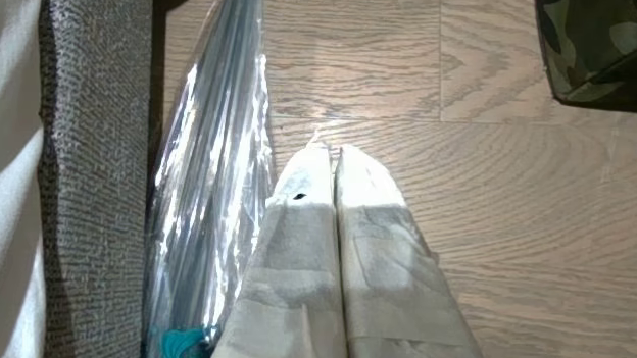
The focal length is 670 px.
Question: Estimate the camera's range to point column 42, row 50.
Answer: 31.2 centimeters

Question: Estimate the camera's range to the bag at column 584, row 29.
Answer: 58.5 centimeters

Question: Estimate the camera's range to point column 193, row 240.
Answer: 55.5 centimeters

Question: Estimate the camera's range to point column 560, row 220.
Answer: 64.4 centimeters

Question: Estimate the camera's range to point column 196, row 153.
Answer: 59.0 centimeters

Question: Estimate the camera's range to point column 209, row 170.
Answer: 58.4 centimeters

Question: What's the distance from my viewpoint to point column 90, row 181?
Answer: 35.4 centimeters

